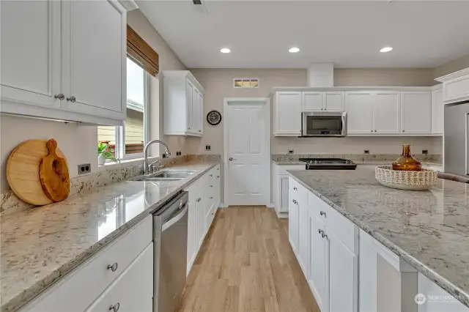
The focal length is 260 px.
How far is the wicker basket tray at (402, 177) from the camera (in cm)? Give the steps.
Edge pixels: (374, 175), (436, 181)
Actual size: about 36.6 cm
Size in pixels = sqrt((436 - 374)^2 + (181 - 175)^2) = 62 px
Distance = focal length * actual size / size in pixels = 260 * 36.6 / 62 = 153.5 cm
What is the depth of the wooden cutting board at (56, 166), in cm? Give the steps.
Edge pixels: (49, 139), (57, 202)
Actual size: about 34.5 cm
Size in pixels = sqrt((57 - 49)^2 + (202 - 139)^2) = 64 px
Distance = focal length * actual size / size in pixels = 260 * 34.5 / 64 = 140.2 cm
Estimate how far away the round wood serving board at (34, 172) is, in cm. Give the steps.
Edge pixels: (38, 139), (38, 205)
Actual size: about 32.6 cm
Size in pixels = 205 - 139 = 66 px
Distance = focal length * actual size / size in pixels = 260 * 32.6 / 66 = 128.4 cm
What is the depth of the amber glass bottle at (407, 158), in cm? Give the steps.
Edge pixels: (391, 165), (421, 165)
Actual size: about 18.7 cm
Size in pixels = 421 - 391 = 30 px
Distance = focal length * actual size / size in pixels = 260 * 18.7 / 30 = 162.1 cm
